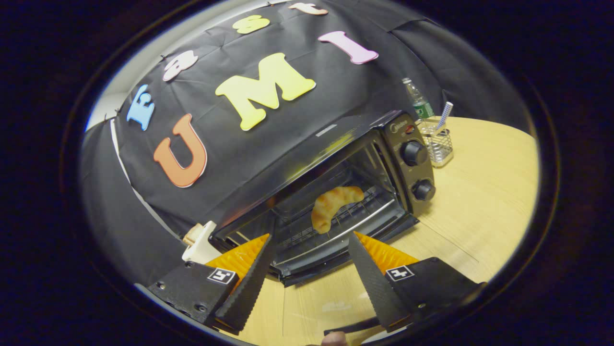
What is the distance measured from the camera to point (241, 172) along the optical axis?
0.608 metres

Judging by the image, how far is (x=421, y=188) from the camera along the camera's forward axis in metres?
0.197

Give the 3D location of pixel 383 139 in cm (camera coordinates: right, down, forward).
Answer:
(9.5, -5.3, 17.3)

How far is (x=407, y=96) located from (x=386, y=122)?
0.674 metres

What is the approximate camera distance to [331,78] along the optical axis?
0.529 m

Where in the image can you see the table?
(479, 192)

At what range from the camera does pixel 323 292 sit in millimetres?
204

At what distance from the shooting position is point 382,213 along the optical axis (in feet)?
0.794

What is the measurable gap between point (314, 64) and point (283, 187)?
2.162 feet

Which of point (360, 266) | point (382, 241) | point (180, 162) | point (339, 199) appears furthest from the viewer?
point (180, 162)

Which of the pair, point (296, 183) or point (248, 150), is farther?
point (248, 150)

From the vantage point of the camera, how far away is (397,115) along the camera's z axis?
0.527 ft

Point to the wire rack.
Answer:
(345, 221)

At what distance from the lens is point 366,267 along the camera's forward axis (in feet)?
0.298

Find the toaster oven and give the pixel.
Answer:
(355, 158)

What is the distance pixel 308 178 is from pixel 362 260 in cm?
11.4

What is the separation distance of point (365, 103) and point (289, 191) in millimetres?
599

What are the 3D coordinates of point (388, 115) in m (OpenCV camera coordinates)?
(0.111, -0.094, 0.177)

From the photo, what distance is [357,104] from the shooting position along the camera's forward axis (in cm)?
56.3

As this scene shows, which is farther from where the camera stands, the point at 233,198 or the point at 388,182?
the point at 233,198
